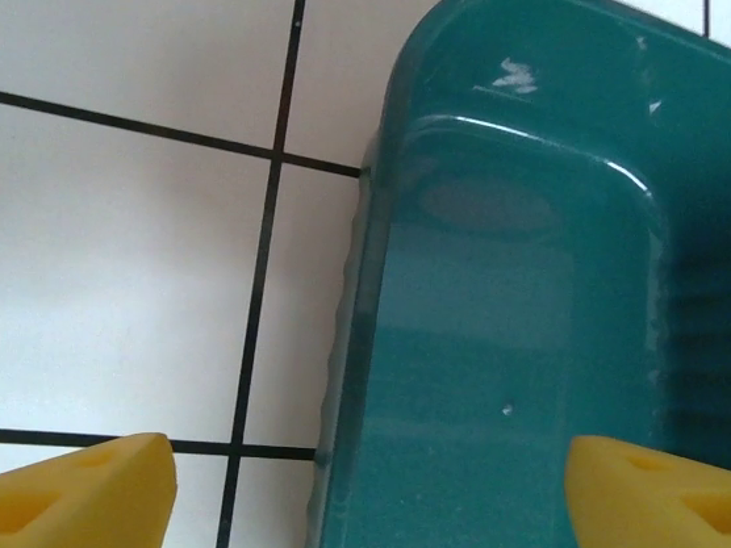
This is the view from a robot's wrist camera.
**Question:** What's the range from the camera to the spot at (x=103, y=230)? Say it as you would aloud.
**Answer:** Sixteen centimetres

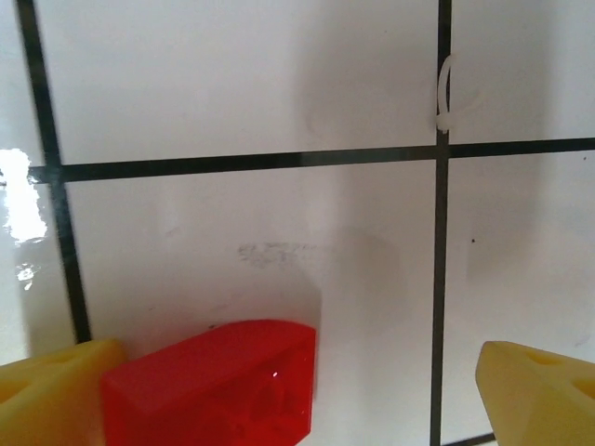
**Question:** What's the range from the camera to the spot at (x=510, y=401)? Say it as you would aloud.
**Answer:** Eight centimetres

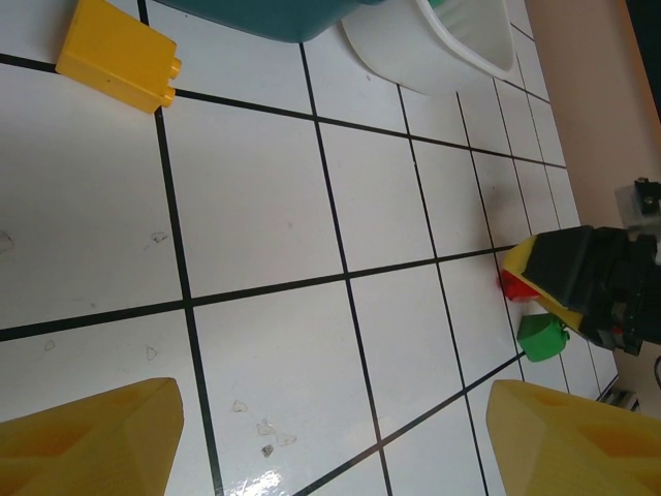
**Question:** What's the range from the camera to the spot at (x=387, y=290)? Say it as you would aloud.
**Answer:** Twenty-seven centimetres

